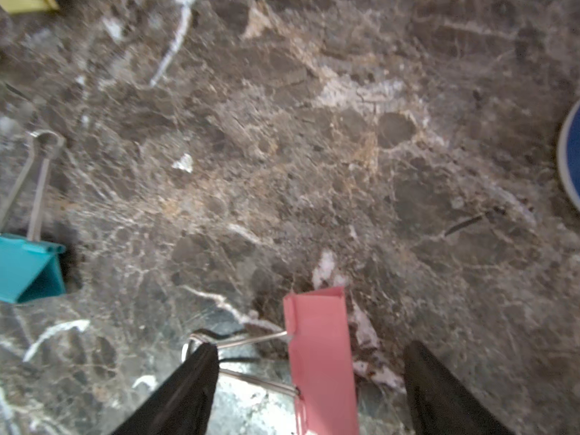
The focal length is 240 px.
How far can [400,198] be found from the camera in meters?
0.107

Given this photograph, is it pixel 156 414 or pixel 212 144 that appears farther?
pixel 212 144

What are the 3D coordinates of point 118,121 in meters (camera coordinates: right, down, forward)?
(-0.091, -0.048, 0.137)

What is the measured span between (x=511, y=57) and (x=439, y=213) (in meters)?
0.073

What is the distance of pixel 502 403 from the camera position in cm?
9.4

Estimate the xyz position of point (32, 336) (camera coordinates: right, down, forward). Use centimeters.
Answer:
(-13.6, 5.9, 13.9)

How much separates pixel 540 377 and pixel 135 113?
22.1 centimetres

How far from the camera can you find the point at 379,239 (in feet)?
0.354

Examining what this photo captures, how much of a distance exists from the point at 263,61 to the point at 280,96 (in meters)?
0.020

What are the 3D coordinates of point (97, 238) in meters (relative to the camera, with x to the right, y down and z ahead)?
(-0.101, 0.010, 0.135)

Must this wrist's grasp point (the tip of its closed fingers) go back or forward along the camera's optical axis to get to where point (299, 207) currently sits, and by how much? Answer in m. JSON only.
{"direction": "forward", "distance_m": 0.021}

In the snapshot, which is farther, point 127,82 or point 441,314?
point 127,82

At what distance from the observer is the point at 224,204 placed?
0.404 feet

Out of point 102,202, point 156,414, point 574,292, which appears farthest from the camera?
point 102,202

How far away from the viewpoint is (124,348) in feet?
0.421

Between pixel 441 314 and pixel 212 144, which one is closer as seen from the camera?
pixel 441 314

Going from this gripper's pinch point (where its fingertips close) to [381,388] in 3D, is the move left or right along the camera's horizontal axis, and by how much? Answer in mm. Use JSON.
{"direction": "right", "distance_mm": 33}

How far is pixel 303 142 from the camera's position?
117 mm

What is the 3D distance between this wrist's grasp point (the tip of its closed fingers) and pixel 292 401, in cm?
3.1

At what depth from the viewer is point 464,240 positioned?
10.1 centimetres

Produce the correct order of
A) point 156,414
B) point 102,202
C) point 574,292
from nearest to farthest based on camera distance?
point 156,414 < point 574,292 < point 102,202

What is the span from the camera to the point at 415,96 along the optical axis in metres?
0.109

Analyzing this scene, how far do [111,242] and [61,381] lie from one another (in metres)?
0.072

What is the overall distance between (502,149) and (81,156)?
0.210m

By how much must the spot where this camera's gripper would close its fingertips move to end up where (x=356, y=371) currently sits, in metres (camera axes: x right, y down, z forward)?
(0.022, 0.013, 0.011)

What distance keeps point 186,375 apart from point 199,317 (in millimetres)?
46

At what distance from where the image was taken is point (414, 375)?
8.3 cm
